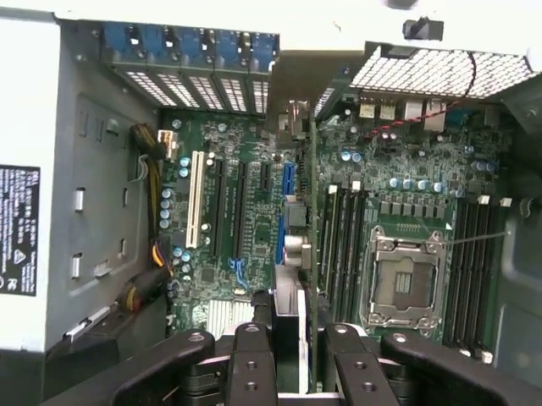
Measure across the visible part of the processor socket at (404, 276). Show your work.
Physical size ≈ 8.3 cm
Opposite edges: (399, 326), (408, 239)
Size in pixels = √((408 - 399)² + (326 - 239)²) = 87 px
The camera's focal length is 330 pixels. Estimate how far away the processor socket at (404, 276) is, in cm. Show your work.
Depth = focal length · physical size / size in pixels = 330 · 8.3 / 87 = 31.5 cm
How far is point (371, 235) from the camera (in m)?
0.308
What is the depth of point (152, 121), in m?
0.287
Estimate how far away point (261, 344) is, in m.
0.098
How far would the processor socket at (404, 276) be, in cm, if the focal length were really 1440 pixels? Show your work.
Depth = focal length · physical size / size in pixels = 1440 · 8.3 / 87 = 137.4 cm
